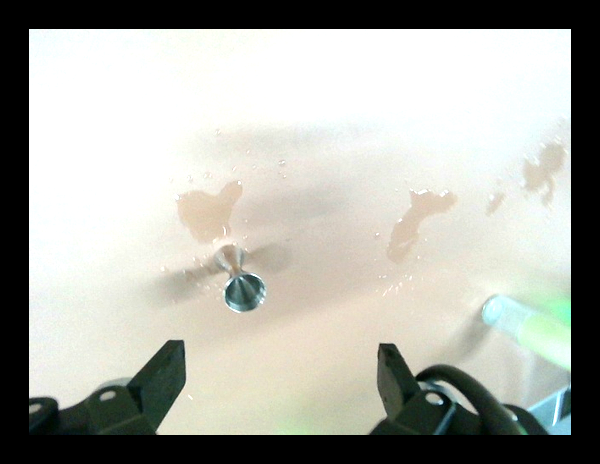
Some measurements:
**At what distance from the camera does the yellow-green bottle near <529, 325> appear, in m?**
It's about 0.632 m away.

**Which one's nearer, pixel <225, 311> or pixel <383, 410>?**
Pixel <225, 311> is nearer the lens.

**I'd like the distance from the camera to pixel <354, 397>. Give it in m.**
0.647 m from the camera.

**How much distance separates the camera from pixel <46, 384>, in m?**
Pixel <46, 384> sits about 0.431 m away.

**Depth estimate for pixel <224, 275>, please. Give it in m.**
The camera is 0.480 m from pixel <224, 275>.

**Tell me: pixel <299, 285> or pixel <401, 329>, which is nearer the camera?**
pixel <299, 285>

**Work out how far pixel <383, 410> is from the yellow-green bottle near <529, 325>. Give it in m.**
Approximately 0.336 m.

